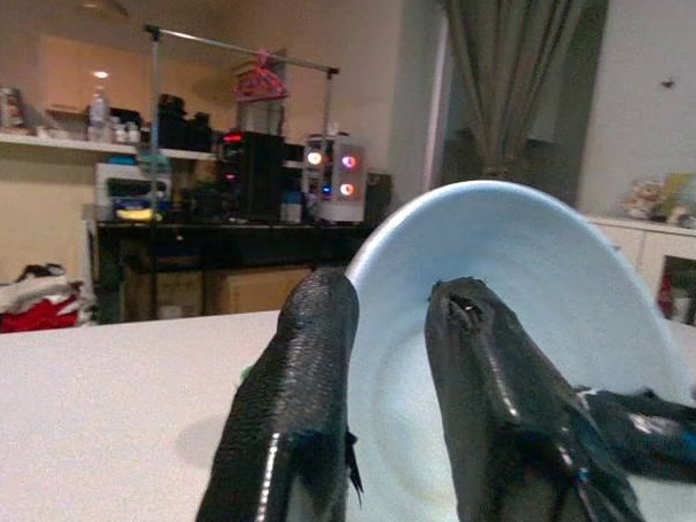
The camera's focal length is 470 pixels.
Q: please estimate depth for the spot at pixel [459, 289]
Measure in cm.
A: 8.6
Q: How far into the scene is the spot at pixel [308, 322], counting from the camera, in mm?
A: 73
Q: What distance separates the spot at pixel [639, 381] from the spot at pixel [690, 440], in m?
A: 0.027
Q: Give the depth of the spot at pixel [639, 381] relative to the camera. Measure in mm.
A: 175
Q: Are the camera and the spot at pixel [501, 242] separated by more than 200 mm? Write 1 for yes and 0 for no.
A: 0
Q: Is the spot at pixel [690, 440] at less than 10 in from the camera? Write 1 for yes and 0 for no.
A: 1
